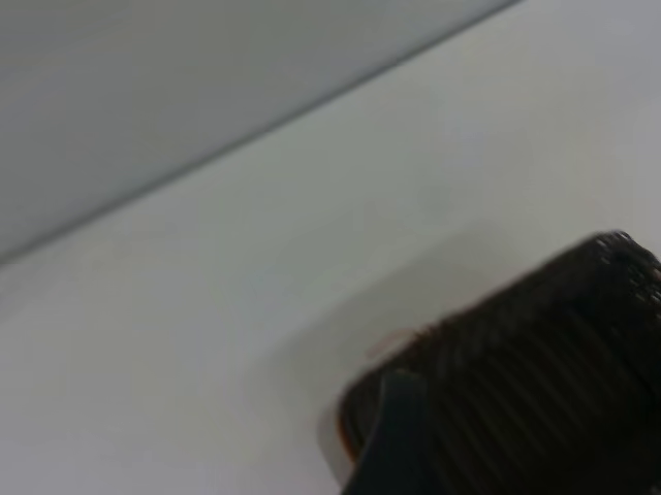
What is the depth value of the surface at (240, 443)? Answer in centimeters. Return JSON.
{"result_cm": 60.9}
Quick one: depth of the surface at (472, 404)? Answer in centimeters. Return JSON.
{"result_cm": 55.2}
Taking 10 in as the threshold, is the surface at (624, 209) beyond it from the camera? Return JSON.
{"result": true}
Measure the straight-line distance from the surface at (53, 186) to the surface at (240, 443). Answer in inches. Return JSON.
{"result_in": 12.6}
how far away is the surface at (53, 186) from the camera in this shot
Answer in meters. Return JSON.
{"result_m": 0.647}
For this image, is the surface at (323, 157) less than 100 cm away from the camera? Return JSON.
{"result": true}
